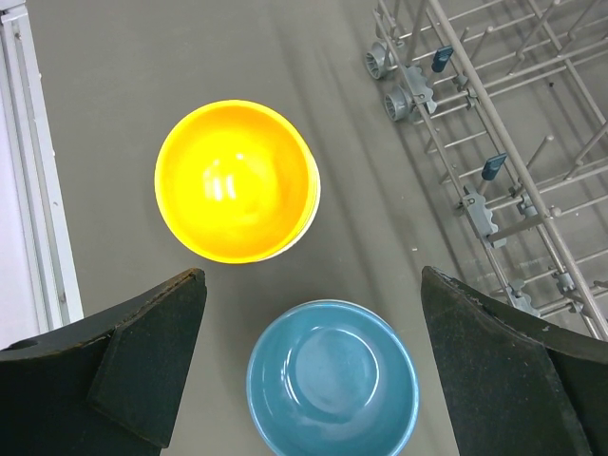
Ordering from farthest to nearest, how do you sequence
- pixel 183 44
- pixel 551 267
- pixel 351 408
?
pixel 183 44 > pixel 551 267 > pixel 351 408

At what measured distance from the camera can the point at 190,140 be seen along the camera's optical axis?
0.264 meters

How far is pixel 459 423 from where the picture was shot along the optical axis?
10.9cm

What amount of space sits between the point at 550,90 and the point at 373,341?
292mm

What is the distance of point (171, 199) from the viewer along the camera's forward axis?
0.865ft

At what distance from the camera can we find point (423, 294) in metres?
0.146

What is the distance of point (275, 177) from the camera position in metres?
0.281

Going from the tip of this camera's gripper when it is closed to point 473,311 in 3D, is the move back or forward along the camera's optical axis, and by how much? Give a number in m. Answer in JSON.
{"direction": "back", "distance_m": 0.050}

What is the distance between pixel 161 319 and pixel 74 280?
32.1 centimetres

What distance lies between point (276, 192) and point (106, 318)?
0.198m

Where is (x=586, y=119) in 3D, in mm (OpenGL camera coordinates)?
(259, 102, -341)

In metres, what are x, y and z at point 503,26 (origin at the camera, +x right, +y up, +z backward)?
(0.192, 0.200, -0.363)

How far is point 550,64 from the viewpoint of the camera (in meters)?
0.352

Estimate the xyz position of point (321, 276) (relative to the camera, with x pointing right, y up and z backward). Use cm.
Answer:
(1.1, -4.4, -33.7)

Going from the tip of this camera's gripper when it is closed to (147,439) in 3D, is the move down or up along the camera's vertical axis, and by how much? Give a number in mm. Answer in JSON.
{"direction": "down", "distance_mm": 38}

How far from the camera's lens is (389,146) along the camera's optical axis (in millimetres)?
353

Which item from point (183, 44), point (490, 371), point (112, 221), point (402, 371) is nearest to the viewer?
point (490, 371)

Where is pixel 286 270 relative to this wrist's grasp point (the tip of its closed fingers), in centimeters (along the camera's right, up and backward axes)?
(-2.2, -1.9, -19.2)

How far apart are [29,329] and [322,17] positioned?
0.451 m

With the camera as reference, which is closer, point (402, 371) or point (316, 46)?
point (402, 371)

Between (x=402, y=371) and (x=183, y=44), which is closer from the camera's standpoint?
(x=402, y=371)

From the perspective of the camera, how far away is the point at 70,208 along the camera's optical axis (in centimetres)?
37.1

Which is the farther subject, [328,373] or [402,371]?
[328,373]

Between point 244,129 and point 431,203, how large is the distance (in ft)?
0.596

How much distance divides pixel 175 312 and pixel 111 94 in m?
0.361

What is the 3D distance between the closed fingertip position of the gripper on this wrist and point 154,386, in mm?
69

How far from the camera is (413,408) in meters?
0.246
